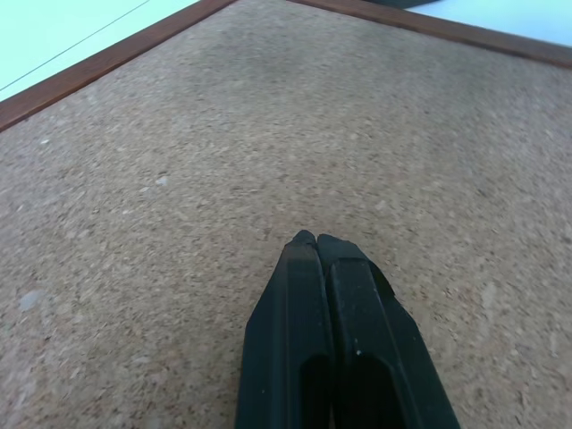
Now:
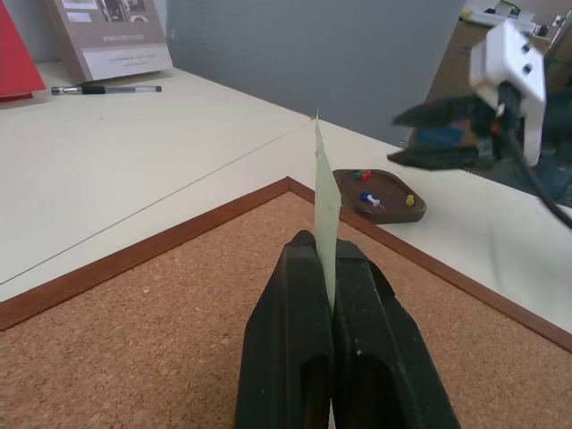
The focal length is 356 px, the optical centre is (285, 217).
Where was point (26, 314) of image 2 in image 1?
out of view
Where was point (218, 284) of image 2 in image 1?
[151, 114]
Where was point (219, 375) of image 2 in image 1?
[152, 225]
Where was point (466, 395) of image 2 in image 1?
[546, 187]
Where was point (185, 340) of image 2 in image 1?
[101, 190]
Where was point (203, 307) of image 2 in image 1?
[129, 146]
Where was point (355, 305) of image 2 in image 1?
on the gripper
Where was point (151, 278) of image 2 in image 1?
[54, 125]
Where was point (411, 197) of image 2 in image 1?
out of view
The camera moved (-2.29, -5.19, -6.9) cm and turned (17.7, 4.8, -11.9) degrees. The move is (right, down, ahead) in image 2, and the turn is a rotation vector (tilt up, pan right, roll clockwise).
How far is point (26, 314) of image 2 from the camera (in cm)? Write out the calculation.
In image 1: out of view, so can't triangulate
Depth ≈ 18.0 cm
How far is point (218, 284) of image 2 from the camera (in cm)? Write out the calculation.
In image 1: (151, 114)
Lens distortion: small
With the camera's turn undone = (151, 114) rotated by (-17.7, -4.8, 11.9) degrees = (137, 197)
Disparity in y = 197 − 284 = -87 px
Pixels from centre = 197 − 217 = -20 px
Depth = (focal length × move down − pixels from centre × move ahead) / disparity = (356 × (-5.19) − (-20) × (-6.9)) / (-87) = (-1847.64 − 138) / (-87) = -1985.64 / (-87) = 22.8 cm
